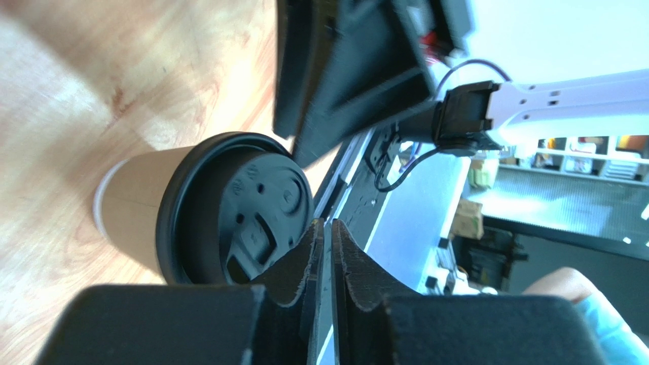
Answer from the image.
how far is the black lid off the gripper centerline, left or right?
1.4 inches left.
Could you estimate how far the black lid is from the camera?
5.5 inches.
